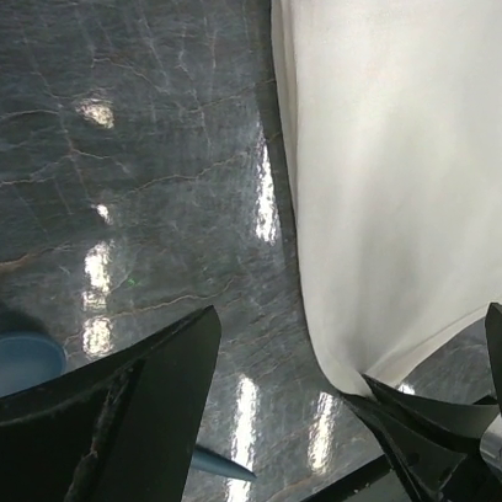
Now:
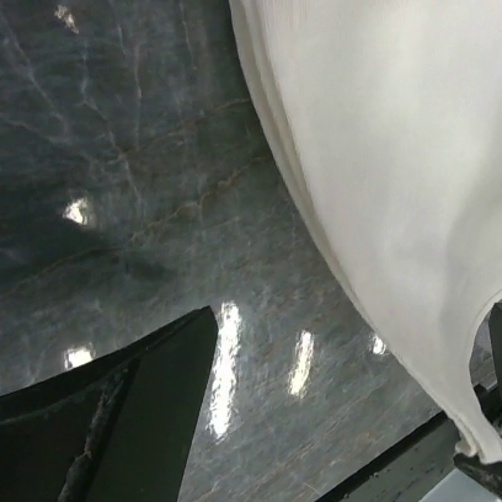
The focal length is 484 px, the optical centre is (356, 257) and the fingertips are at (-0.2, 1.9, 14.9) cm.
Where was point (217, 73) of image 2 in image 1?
[264, 57]
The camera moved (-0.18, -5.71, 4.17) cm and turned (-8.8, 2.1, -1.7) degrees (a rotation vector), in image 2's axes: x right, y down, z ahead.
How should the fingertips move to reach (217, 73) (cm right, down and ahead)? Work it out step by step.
In image 1: (264, 57)
Lens distortion: small
Without the rotation = (264, 57) rotated by (8.8, -2.1, 1.7) degrees = (245, -42)
Shift in y = -42 - 73 = -115 px
Pixels from centre = -42 - 257 = -299 px
Depth = (focal length · move down - pixels from centre · move ahead) / shift = (484 · (-5.71) - (-299) · 4.17) / (-115) = (-2763.64 - (-1246.83)) / (-115) = -1516.81 / (-115) = 13.2 cm
Right of the camera = (x - centre x) · depth / focal length = (217 - 356) · 13.2 / 484 = -3.8 cm
Down from the camera = (y - centre y) · depth / focal length = (73 - 257) · 13.2 / 484 = -5.0 cm
From the fingertips = (right, down, depth) - fingertips = (-3.8, -5.0, 13.2) - (-0.2, 1.9, 14.9) = (-3.6, -6.9, -1.7) cm
Would closing now pinch that exact spot? no
